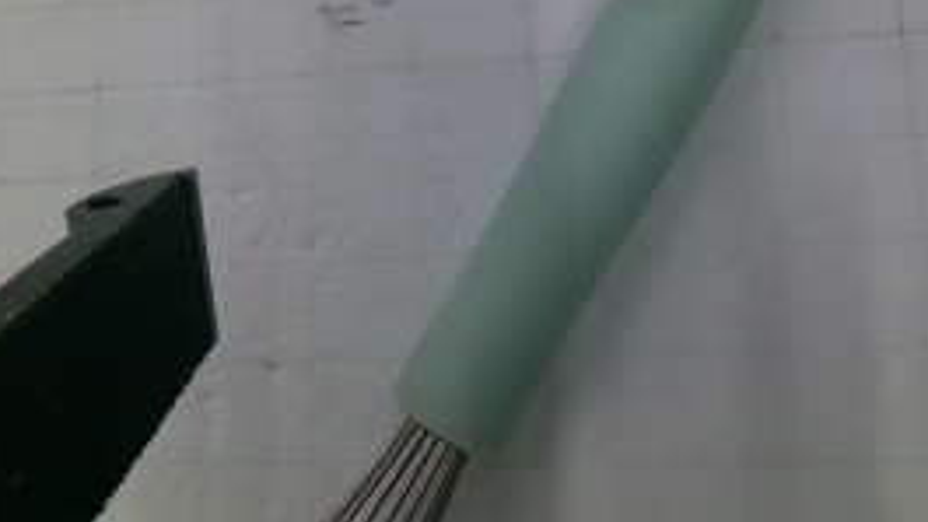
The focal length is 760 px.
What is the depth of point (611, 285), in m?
0.147
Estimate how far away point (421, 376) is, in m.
0.126
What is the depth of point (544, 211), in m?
0.128
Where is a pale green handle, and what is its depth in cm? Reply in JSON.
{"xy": [614, 152], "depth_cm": 12.8}
